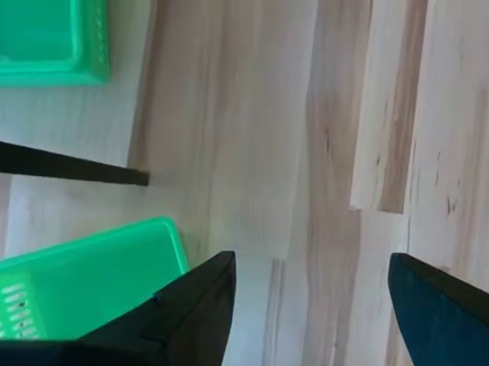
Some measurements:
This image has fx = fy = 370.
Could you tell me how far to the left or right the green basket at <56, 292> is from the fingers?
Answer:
left: 192 millimeters
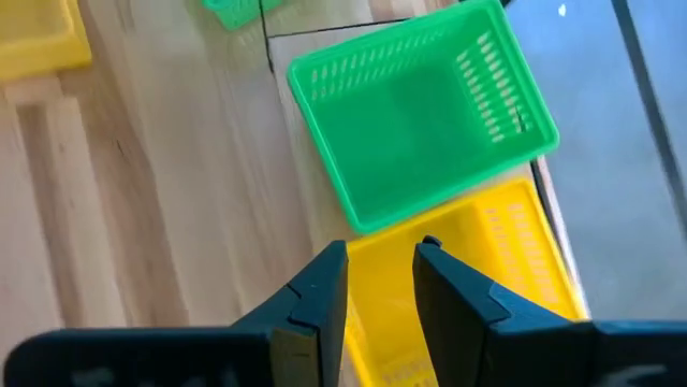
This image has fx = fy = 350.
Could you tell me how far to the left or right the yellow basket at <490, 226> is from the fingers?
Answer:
right: 105 millimeters
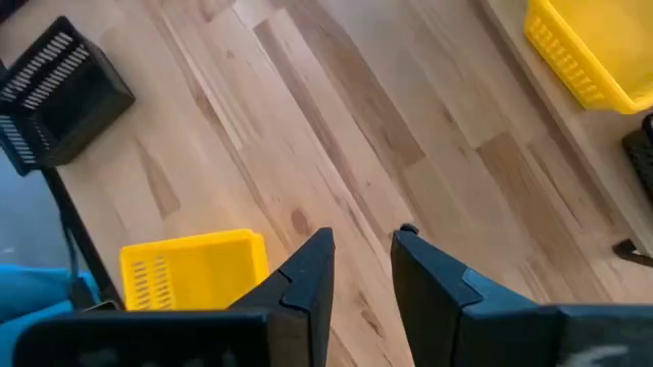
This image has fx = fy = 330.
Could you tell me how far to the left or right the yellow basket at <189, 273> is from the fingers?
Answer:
left: 179 millimeters
